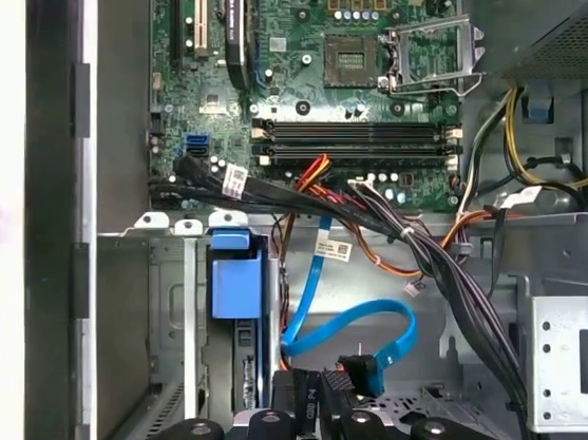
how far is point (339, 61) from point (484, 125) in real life Approx. 12.4 centimetres
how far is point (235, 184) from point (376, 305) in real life Approx. 10.9 centimetres
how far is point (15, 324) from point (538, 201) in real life Approx. 39.8 centimetres
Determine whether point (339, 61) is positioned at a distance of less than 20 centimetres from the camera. No
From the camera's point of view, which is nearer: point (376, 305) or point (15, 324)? Point (376, 305)
